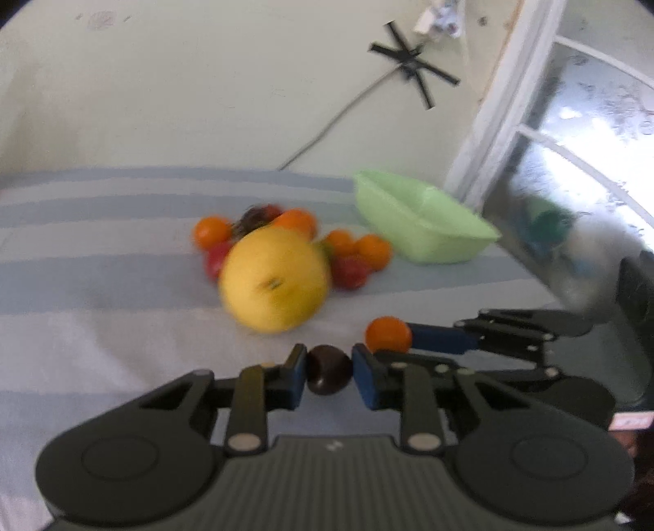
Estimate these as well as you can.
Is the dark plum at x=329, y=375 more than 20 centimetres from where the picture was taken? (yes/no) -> no
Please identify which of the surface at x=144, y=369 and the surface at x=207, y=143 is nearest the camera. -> That would be the surface at x=144, y=369.
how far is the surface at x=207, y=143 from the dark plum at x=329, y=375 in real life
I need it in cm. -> roughly 39.8 centimetres
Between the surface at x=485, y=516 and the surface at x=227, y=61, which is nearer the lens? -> It's the surface at x=485, y=516.
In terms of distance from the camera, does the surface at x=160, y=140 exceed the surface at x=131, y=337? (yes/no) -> yes
